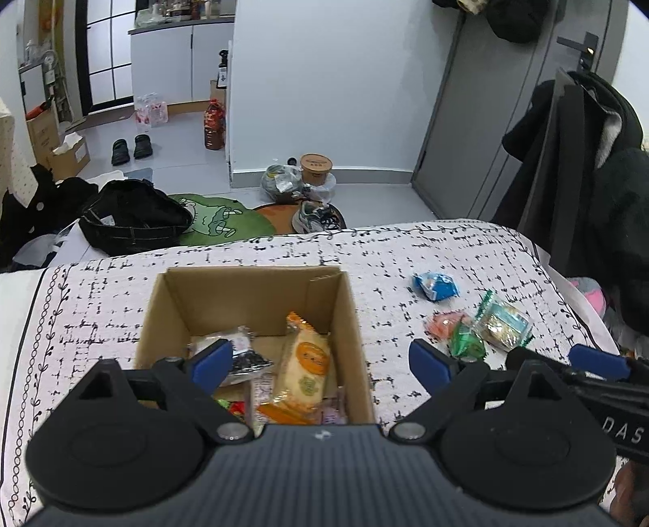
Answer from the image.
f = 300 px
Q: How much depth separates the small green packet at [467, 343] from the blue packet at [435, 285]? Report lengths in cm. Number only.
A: 7.2
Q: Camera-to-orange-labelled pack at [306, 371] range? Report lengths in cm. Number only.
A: 23.0
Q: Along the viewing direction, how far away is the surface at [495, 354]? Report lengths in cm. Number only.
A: 31.2
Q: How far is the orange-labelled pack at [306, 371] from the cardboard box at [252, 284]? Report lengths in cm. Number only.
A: 8.5
